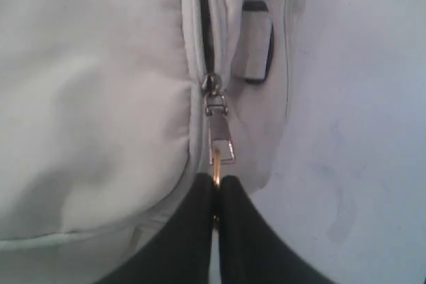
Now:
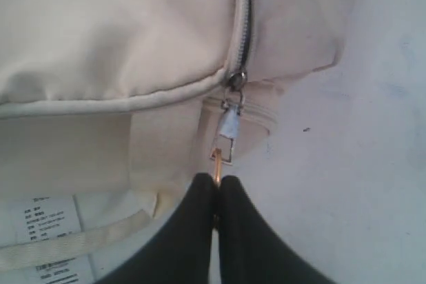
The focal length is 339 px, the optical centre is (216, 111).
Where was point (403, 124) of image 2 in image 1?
[328, 203]
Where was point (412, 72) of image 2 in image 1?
[339, 153]
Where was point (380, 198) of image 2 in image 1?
hidden
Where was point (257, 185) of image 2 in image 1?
hidden
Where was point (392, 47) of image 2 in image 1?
[324, 130]
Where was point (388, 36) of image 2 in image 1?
[321, 119]
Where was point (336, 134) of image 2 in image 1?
[269, 214]
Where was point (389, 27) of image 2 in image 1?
[322, 111]
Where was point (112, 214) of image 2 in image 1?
out of view
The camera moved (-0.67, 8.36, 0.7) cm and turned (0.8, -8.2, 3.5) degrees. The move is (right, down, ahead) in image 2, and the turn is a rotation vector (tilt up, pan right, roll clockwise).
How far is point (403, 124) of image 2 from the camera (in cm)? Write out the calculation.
Same point in image 1: (328, 203)
Lens distortion: small
Corrected for the turn = (328, 203) rotated by (-0.8, 8.2, -3.5) degrees = (392, 205)
Disparity in y = 205 - 124 = 81 px
Pixels from centre = 205 - 111 = 94 px
Depth = (focal length × move down - pixels from centre × move ahead) / disparity = (339 × 8.36 - 94 × 0.7) / 81 = (2834.04 - 65.8) / 81 = 2768.24 / 81 = 34.2 cm
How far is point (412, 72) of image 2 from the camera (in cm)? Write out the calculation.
Same point in image 1: (339, 153)
Lens distortion: small
Corrected for the turn = (339, 153) rotated by (-0.8, 8.2, -3.5) degrees = (400, 151)
Disparity in y = 151 - 72 = 79 px
Pixels from centre = 151 - 111 = 40 px
Depth = (focal length × move down - pixels from centre × move ahead) / disparity = (339 × 8.36 - 40 × 0.7) / 79 = (2834.04 - 28) / 79 = 2806.04 / 79 = 35.5 cm
